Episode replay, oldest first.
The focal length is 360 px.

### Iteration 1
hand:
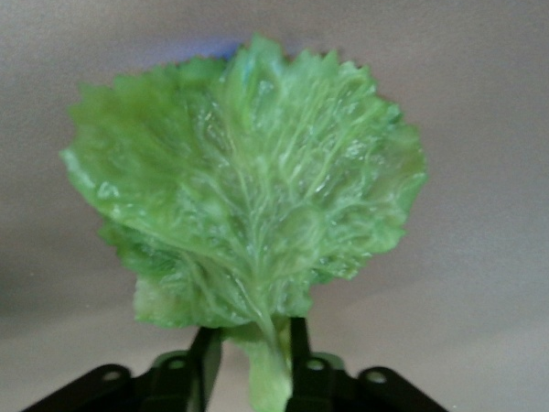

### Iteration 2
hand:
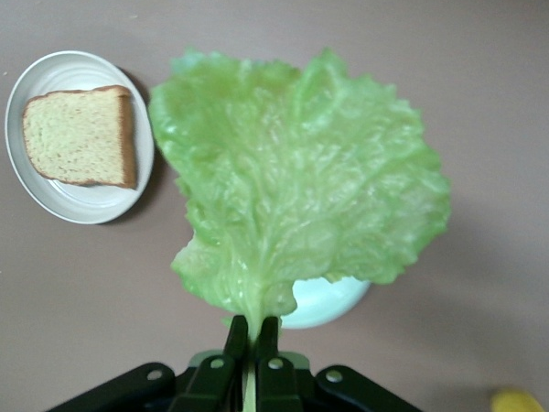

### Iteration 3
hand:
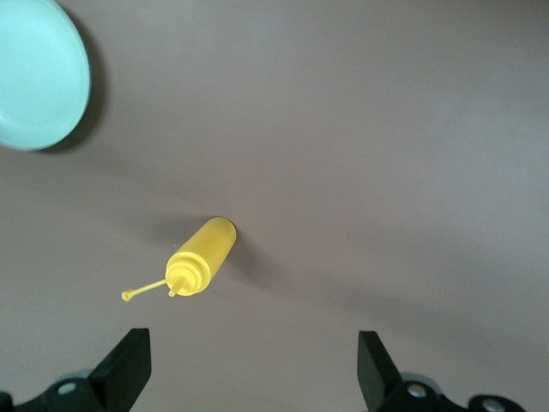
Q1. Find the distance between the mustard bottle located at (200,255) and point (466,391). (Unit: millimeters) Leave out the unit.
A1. 453

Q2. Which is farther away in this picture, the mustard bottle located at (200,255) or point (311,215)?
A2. point (311,215)

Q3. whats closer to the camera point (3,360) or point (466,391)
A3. point (466,391)

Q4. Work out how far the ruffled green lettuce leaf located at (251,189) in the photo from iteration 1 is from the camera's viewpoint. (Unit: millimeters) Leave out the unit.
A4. 110

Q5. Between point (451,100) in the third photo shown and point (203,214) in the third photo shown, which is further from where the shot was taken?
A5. point (203,214) in the third photo shown

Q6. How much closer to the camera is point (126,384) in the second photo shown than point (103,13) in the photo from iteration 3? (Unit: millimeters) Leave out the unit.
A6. 343

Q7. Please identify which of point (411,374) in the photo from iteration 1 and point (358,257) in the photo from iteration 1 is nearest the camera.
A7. point (358,257) in the photo from iteration 1

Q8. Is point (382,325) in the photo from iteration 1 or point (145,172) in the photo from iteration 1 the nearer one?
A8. point (145,172) in the photo from iteration 1

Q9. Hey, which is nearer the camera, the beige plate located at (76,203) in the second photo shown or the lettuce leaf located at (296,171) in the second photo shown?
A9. lettuce leaf

